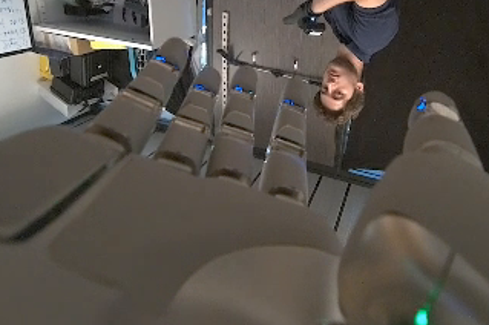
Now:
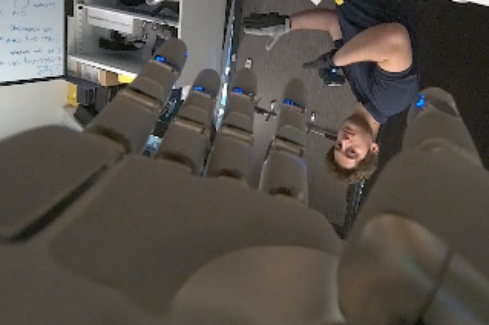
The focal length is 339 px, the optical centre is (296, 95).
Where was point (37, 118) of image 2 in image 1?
[11, 95]
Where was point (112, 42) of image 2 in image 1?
[78, 7]
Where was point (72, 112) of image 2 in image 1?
[48, 85]
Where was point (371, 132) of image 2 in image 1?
[356, 72]
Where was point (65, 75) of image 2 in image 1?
[33, 47]
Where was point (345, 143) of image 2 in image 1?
[331, 85]
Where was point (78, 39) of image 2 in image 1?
[41, 7]
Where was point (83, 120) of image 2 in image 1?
[62, 93]
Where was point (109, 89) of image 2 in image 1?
[83, 58]
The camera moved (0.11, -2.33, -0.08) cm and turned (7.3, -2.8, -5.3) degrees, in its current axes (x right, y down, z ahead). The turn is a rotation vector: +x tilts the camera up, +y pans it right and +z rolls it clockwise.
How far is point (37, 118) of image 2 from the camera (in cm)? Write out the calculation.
Same point in image 1: (11, 95)
Lens distortion: small
With the camera's turn undone = (11, 95) rotated by (-7.3, 2.8, 5.3) degrees = (37, 113)
Shift in y = 113 - 118 = -5 px, too small to triangulate
Depth by eye ≈ 226.3 cm
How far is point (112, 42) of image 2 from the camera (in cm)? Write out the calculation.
Same point in image 1: (78, 7)
Lens distortion: small, but non-square pixels can throw off triangulation
Depth by eye ≈ 237.0 cm
